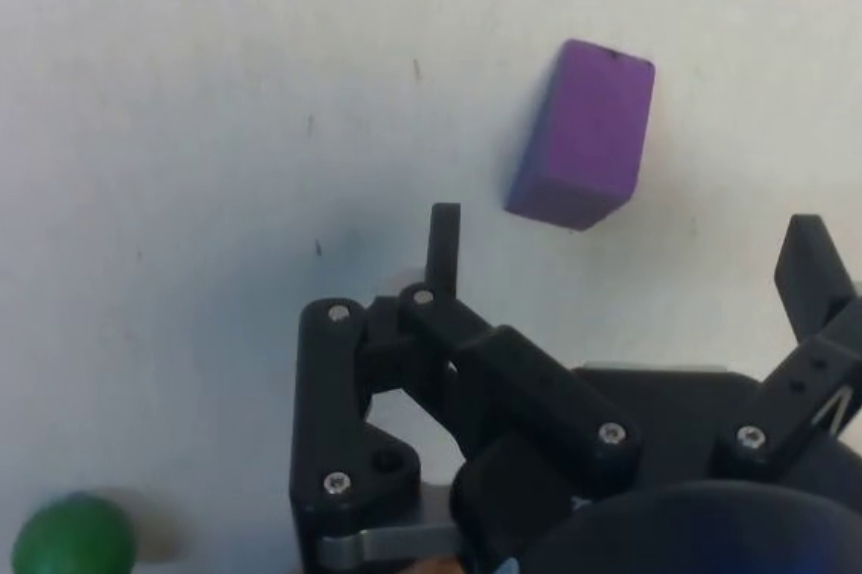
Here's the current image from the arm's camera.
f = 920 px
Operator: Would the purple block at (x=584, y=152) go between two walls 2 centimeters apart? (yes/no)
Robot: no
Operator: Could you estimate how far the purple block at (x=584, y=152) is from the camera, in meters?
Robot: 0.257 meters
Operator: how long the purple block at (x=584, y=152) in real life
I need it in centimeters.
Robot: 5.5 centimeters
